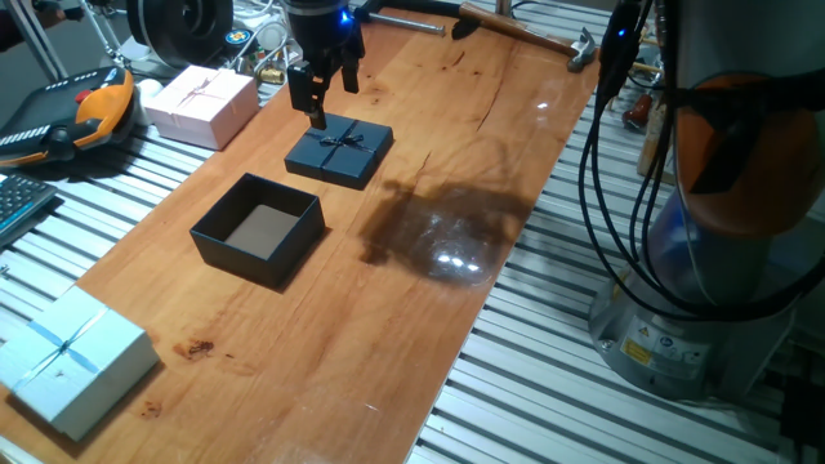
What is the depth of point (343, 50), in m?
0.777
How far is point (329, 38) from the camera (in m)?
0.723
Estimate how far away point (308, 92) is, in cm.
74.5
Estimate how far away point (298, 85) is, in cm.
74.6
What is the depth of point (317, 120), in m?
0.797
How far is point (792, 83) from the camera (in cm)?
45.5
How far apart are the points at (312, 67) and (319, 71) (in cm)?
1.2
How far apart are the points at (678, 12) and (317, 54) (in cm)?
42.5
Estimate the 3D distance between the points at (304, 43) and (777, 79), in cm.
51.0
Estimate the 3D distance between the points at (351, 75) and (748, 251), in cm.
55.4
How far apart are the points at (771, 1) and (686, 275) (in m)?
0.314
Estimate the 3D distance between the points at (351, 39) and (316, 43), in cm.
10.4
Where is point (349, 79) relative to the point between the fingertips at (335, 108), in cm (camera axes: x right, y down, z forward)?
1.9, -4.4, 0.7
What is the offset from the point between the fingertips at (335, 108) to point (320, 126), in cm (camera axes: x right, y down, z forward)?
-1.6, 3.2, -3.6
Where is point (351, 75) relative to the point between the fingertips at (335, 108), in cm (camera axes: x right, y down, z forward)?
2.2, -4.8, 0.1
